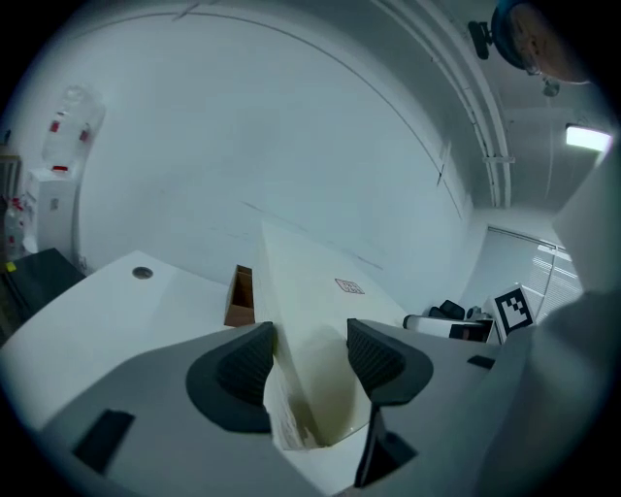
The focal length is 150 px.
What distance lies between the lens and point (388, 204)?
2.922ft

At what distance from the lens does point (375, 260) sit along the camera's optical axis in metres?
0.98

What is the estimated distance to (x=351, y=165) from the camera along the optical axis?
737 millimetres

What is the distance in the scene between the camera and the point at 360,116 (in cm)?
66.8

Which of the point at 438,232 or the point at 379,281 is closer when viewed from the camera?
the point at 379,281

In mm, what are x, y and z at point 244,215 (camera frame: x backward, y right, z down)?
(-633, -309, -155)

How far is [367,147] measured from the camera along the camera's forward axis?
2.411ft

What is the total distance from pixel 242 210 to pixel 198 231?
9.05 inches

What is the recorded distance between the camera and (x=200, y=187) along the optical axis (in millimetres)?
532

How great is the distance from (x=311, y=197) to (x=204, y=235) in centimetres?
55.1

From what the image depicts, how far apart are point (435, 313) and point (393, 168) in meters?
1.75

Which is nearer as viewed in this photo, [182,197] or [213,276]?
[182,197]

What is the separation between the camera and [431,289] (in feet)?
4.72

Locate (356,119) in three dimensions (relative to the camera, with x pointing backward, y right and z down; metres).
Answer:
(-0.667, 0.264, -0.754)

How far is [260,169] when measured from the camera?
0.60 meters

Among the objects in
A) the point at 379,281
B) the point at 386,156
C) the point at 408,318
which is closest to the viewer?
the point at 408,318

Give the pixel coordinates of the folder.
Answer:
(309, 311)

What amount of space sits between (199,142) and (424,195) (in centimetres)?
153.4
